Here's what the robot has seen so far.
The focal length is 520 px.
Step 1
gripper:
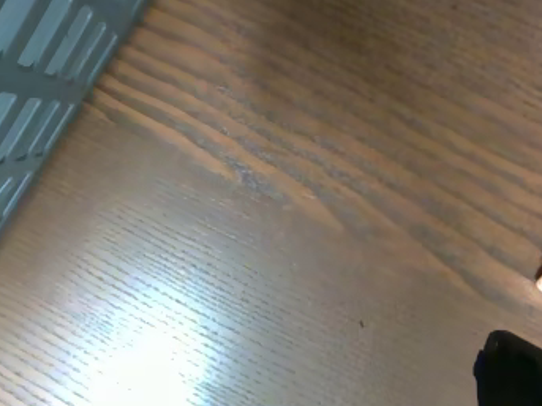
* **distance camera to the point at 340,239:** 28 centimeters
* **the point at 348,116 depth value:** 27 centimeters
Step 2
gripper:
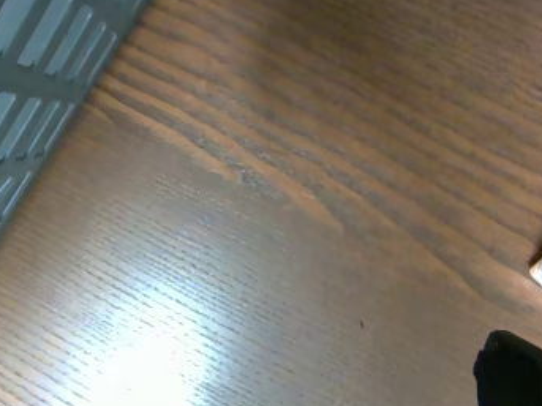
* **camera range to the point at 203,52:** 27 centimeters
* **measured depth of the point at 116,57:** 27 centimeters
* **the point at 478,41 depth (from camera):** 27 centimeters
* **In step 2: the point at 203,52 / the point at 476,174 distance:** 16 centimeters
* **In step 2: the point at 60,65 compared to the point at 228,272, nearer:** the point at 60,65
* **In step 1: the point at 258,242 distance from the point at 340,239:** 4 centimeters
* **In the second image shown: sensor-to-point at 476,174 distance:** 28 centimeters
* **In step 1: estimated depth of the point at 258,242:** 28 centimeters
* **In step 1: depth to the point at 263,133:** 27 centimeters
